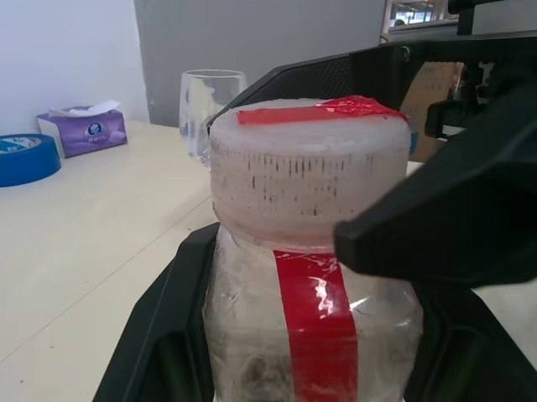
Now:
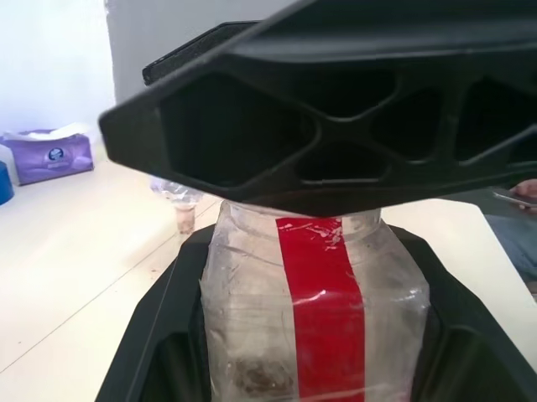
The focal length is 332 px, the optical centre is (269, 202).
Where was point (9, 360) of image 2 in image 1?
[80, 294]
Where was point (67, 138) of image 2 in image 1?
[104, 114]
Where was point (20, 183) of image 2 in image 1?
[65, 156]
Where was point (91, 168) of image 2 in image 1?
[126, 142]
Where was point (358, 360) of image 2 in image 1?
moved
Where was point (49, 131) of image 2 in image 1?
[87, 108]
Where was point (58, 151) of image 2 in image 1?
[96, 126]
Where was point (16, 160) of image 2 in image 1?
[61, 135]
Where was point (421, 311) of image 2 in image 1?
moved
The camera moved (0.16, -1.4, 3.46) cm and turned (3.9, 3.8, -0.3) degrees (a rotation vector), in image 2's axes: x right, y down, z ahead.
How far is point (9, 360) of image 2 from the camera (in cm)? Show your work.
Same point in image 1: (80, 294)
Lens distortion: small
With the camera's turn undone = (80, 294) rotated by (-3.9, -3.8, 0.3) degrees = (44, 322)
Parallax in y = 322 − 360 = -38 px
Pixels from centre = 322 − 202 = 120 px
Depth = (focal length × move down − pixels from centre × move ahead) ÷ parallax = (332 × (-1.4) − 120 × 3.46) ÷ (-38) = (-464.8 − 415.2) ÷ (-38) = -880 ÷ (-38) = 23.2 cm
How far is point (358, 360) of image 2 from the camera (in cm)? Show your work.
Same point in image 1: it moved, so can't triangulate
Depth ≈ 6.0 cm
